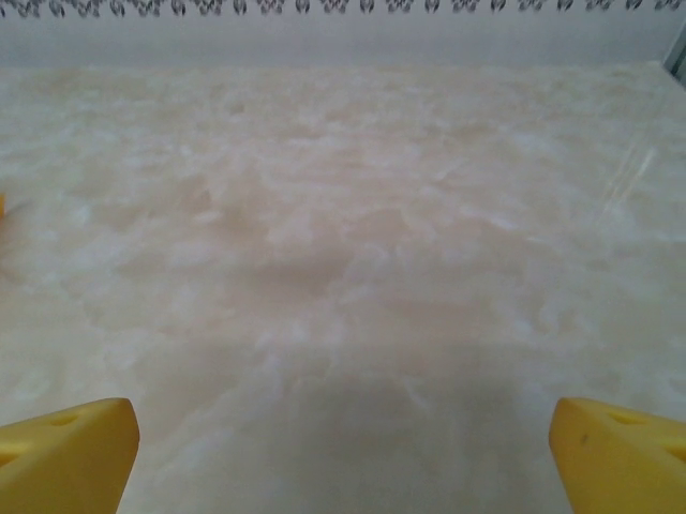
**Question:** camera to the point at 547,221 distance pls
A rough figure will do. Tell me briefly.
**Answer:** It's 25 cm away.

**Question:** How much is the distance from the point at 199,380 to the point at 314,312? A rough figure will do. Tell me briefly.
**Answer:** About 6 cm apart.

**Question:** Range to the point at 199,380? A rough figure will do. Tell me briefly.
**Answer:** Roughly 18 cm from the viewpoint.

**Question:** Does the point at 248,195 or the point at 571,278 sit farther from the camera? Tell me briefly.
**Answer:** I'd go with the point at 248,195.

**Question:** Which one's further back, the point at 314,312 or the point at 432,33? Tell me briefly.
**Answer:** The point at 432,33 is farther.

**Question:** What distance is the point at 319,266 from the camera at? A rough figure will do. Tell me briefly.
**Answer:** 23 cm or so.

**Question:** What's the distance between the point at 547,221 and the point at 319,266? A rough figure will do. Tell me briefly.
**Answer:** They're about 14 cm apart.

